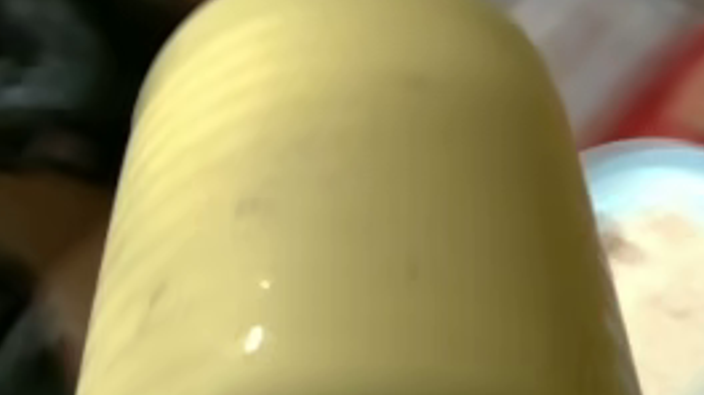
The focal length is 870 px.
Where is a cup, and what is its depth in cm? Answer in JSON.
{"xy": [364, 324], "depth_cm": 7.7}
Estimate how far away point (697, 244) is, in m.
0.470
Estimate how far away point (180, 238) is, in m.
0.091
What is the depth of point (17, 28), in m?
0.176
